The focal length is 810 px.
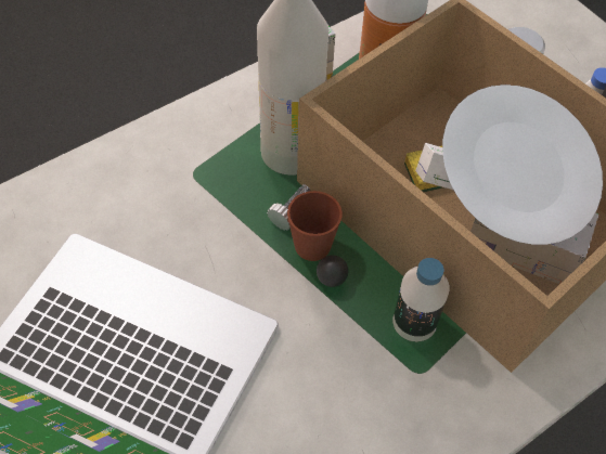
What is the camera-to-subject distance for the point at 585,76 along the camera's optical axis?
4.238ft

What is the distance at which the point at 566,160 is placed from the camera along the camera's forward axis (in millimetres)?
1022

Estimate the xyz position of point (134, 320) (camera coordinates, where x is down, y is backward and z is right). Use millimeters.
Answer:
(117, -1017, -210)

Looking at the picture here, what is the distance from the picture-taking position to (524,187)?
99.5 cm

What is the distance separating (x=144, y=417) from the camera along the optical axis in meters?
0.945

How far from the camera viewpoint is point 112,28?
86.02 inches

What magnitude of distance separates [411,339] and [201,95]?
505 mm

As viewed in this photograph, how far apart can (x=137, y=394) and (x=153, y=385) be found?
0.86 inches

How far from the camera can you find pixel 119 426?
940 mm

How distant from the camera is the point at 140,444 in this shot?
90.8 cm

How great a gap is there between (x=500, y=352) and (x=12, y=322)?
0.606 meters

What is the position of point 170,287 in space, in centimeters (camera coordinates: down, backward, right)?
(7.8, -104.4, -17.0)

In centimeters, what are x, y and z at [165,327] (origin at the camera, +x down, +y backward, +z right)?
(12.6, -101.2, -17.2)

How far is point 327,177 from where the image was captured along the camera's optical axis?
1.079m

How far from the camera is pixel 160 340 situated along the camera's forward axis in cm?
100.1

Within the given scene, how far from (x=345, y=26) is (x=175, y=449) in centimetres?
74.9
